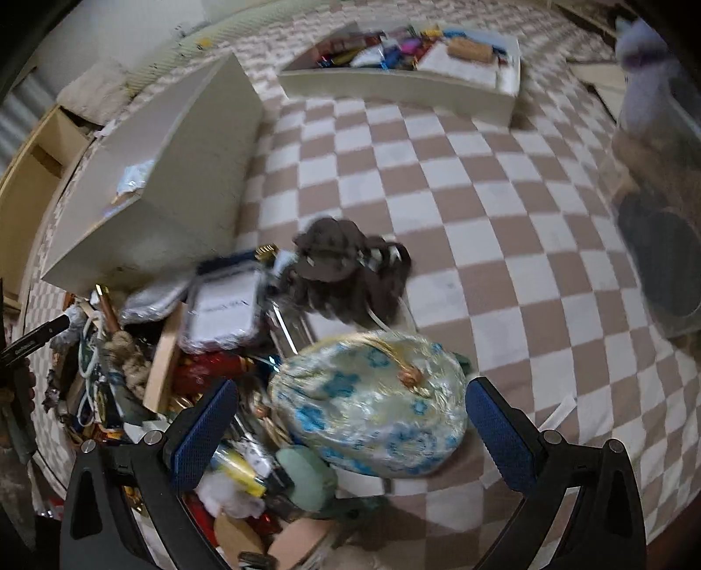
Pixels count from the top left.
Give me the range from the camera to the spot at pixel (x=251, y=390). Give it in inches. 6.7 in.
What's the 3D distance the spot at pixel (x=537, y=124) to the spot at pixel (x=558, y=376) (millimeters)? roughly 275 mm
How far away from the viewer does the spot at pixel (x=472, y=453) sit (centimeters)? 14.0 cm from the camera.
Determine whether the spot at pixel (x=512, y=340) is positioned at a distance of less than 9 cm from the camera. no
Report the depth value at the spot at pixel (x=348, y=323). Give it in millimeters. Looks like 189 mm.
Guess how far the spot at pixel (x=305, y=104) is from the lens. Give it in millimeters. 285 mm, roughly.
